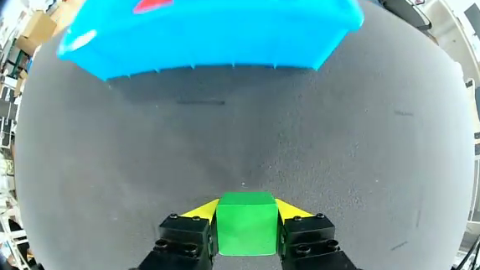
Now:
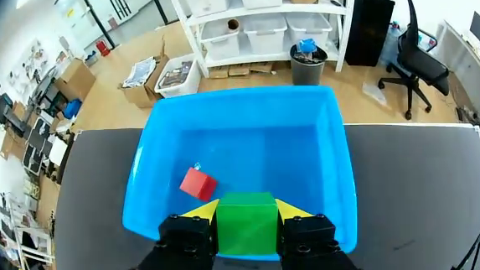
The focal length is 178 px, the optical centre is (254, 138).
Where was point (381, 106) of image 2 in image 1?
hidden
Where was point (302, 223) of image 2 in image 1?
on the gripper
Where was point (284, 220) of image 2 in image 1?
on the gripper
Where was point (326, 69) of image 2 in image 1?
out of view
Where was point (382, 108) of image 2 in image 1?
hidden
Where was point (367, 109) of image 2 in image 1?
hidden
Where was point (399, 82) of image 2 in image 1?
hidden
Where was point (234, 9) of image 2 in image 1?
out of view
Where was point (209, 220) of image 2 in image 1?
on the gripper
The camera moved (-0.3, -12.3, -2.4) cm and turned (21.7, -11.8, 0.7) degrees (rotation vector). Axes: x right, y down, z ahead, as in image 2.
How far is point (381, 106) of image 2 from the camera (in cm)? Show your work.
In image 1: hidden, so can't triangulate
Depth ≈ 104.8 cm
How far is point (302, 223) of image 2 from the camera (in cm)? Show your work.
In image 1: it moves with the camera, so can't triangulate
Depth ≈ 7.7 cm
